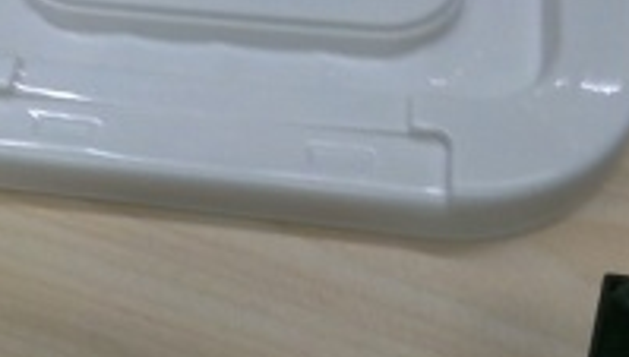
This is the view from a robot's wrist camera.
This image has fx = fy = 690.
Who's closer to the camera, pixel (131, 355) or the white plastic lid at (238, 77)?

Of pixel (131, 355) and the white plastic lid at (238, 77), nearest the camera position is pixel (131, 355).

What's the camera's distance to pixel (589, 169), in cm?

The depth of pixel (589, 169) is 13.3 centimetres.

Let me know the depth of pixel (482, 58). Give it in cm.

Along the camera's viewing axis, pixel (482, 58) is 15.3 centimetres out.

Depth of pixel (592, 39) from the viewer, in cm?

The z-distance from the camera to pixel (592, 39) is 14.8 centimetres.

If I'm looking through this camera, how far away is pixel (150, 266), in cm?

The estimated depth of pixel (150, 266) from the camera is 12.7 centimetres.

